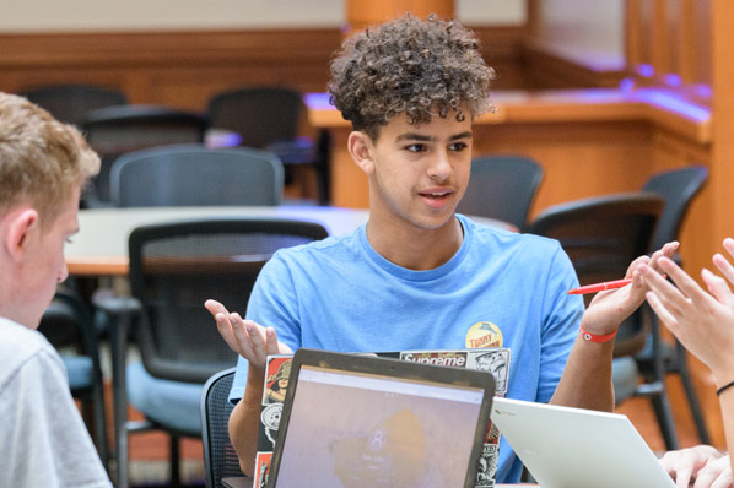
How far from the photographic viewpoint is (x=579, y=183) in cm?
1209

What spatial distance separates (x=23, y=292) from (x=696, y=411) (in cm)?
619

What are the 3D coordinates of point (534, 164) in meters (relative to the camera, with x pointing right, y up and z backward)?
(0.55, 0.26, -9.94)

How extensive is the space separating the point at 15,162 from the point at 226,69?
1647 centimetres

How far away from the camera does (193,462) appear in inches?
398

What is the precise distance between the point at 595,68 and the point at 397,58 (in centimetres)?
1056

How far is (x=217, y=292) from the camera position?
7.62 m

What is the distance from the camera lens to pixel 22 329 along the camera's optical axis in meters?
3.13

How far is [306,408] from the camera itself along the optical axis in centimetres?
383

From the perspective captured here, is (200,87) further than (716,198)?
Yes

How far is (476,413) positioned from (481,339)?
1.16 m

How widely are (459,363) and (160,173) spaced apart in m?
6.38

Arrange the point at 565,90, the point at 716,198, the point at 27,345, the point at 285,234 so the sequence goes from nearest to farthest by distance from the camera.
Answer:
1. the point at 27,345
2. the point at 285,234
3. the point at 716,198
4. the point at 565,90

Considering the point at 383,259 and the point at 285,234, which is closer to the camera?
the point at 383,259

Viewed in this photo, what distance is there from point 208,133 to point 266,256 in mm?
7295

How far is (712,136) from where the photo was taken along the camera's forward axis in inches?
402

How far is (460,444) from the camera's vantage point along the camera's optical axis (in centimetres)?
364

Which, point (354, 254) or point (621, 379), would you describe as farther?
point (621, 379)

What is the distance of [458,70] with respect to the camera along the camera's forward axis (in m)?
4.81

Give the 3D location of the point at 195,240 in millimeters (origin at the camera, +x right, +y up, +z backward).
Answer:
(-430, 8, -7640)

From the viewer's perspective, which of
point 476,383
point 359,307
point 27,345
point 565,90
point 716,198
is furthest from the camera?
point 565,90

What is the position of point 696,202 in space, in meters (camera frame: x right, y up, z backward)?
(1.18, 0.15, -10.85)

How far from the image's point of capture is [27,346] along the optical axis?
3060 millimetres
